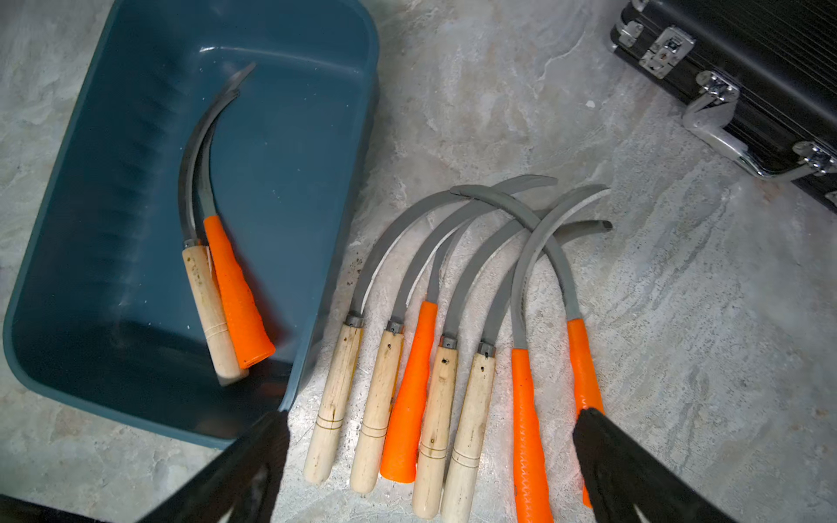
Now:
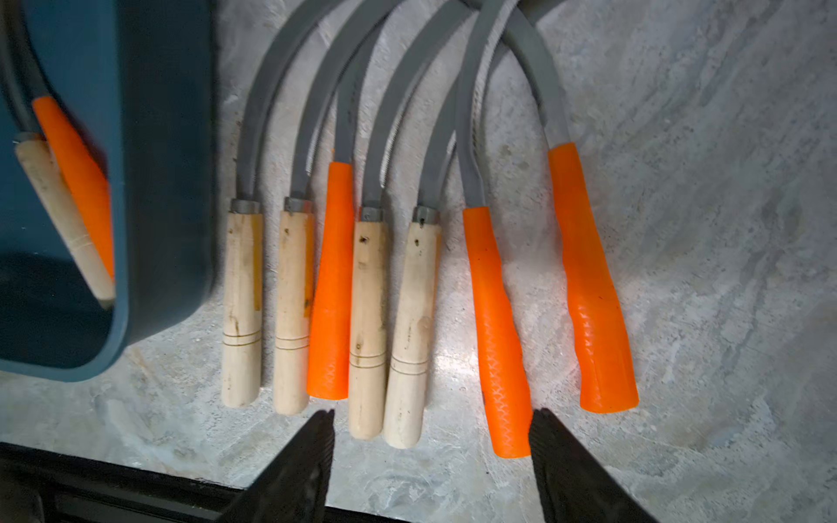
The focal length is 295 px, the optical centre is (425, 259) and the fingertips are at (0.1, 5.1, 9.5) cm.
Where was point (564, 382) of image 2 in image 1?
[570, 482]
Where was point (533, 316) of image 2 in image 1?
[551, 429]
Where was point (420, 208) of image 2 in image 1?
[484, 344]
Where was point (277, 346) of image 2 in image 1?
[364, 433]
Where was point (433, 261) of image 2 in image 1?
[491, 383]
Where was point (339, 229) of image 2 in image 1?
[423, 349]
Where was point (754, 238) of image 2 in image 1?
[685, 394]
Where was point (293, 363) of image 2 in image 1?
[375, 448]
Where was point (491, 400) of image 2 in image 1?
[521, 493]
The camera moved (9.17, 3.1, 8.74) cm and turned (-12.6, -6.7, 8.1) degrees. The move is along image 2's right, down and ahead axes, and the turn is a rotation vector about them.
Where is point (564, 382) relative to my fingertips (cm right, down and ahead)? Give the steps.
In image 1: (570, 482)
Lens distortion: small
With the camera's turn undone = (570, 482) rotated by (12.6, 6.7, -8.1) degrees = (619, 382)
Shift in x = 619 - 564 = 55 px
Pixels from centre = 619 - 425 = 194 px
Depth = (focal length · move right - pixels from centre · move ahead) / shift = (295 · 9.17 - 194 · 8.74) / 55 = (2705.15 - 1695.56) / 55 = 1009.59 / 55 = 18.4 cm
Right of the camera ≈ 8.6 cm
Down from the camera ≈ 7.2 cm
From the fingertips = (right, down, depth) - fingertips = (8.6, 7.2, 18.4) - (0.1, 5.1, 9.5) = (8.5, 2.1, 8.9) cm
Between the fingers? no
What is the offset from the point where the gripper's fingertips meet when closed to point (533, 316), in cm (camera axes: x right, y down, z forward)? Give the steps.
In image 1: (551, 429)
Lens distortion: small
With the camera's turn undone = (551, 429) rotated by (12.6, 6.7, -8.1) degrees = (598, 338)
Shift in x = 598 - 533 = 65 px
Pixels from centre = 598 - 425 = 173 px
Depth = (focal length · move right - pixels from centre · move ahead) / shift = (295 · 9.17 - 173 · 8.74) / 65 = (2705.15 - 1512.02) / 65 = 1193.13 / 65 = 18.4 cm
Right of the camera ≈ 6.8 cm
Down from the camera ≈ 3.4 cm
From the fingertips = (right, down, depth) - fingertips = (6.8, 3.4, 18.4) - (0.1, 5.1, 9.5) = (6.7, -1.7, 8.9) cm
Between the fingers? no
